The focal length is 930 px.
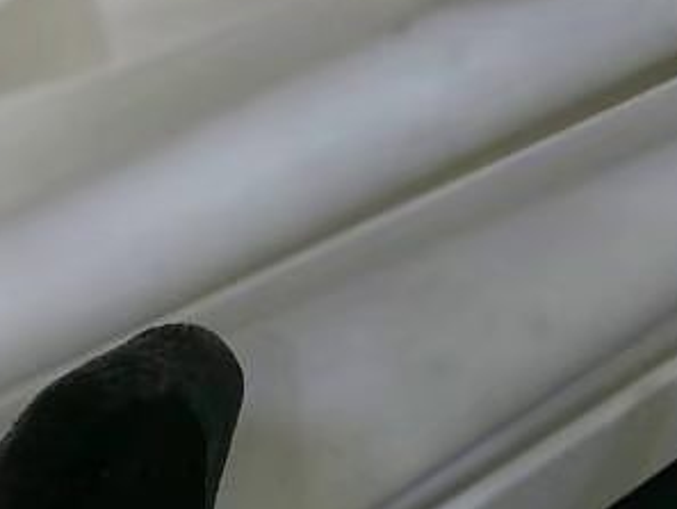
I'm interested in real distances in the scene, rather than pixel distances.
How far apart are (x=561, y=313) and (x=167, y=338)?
0.06 metres

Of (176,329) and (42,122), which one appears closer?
(176,329)

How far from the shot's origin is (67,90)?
19.6cm

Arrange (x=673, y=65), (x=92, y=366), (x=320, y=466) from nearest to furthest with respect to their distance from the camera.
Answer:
(x=92, y=366) → (x=320, y=466) → (x=673, y=65)

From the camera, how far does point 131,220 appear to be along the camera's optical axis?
5.53 inches

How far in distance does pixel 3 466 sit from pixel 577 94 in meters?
0.11

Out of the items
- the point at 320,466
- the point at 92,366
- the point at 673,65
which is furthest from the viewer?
the point at 673,65

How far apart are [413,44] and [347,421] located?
0.06 m

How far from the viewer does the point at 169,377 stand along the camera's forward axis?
8.6 cm

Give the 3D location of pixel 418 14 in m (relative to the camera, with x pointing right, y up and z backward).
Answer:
(0.013, 0.040, -0.153)

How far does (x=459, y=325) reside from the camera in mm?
133

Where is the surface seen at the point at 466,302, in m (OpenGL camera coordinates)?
(0.019, -0.007, -0.136)

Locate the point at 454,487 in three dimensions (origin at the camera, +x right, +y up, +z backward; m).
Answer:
(0.016, -0.032, -0.128)

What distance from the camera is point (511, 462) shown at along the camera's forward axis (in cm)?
12.8

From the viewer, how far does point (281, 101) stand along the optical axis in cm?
14.5

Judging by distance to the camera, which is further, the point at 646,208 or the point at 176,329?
the point at 646,208

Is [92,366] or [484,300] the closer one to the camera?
[92,366]

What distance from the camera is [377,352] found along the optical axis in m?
0.13

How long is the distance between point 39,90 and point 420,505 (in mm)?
123

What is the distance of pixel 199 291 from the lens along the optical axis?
5.71 inches

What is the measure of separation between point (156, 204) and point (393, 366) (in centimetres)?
4.3

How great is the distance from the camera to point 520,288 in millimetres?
136

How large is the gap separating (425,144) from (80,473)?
3.44 inches
